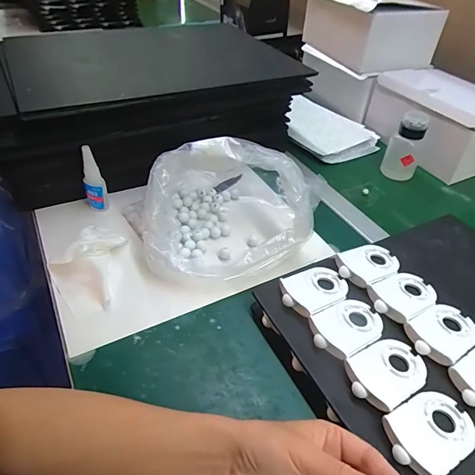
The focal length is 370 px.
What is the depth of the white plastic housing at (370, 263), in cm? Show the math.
Edges: (339, 274), (396, 257)
True size ≈ 7.8 cm
Apparent size = sqrt((396 - 339)^2 + (274 - 257)^2) = 59 px
Depth = focal length * true size / apparent size = 370 * 7.8 / 59 = 48.9 cm
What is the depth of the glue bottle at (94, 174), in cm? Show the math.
Edges: (86, 144), (99, 210)
True size ≈ 10.3 cm
Apparent size = sqrt((99 - 86)^2 + (210 - 144)^2) = 67 px
Depth = focal length * true size / apparent size = 370 * 10.3 / 67 = 56.9 cm
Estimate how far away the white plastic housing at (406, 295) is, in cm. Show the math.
Edges: (375, 309), (429, 284)
True size ≈ 7.4 cm
Apparent size = sqrt((429 - 375)^2 + (309 - 284)^2) = 60 px
Depth = focal length * true size / apparent size = 370 * 7.4 / 60 = 45.6 cm
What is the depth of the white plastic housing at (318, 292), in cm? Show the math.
Edges: (282, 302), (346, 281)
True size ≈ 8.2 cm
Apparent size = sqrt((346 - 282)^2 + (302 - 281)^2) = 67 px
Depth = focal length * true size / apparent size = 370 * 8.2 / 67 = 45.3 cm
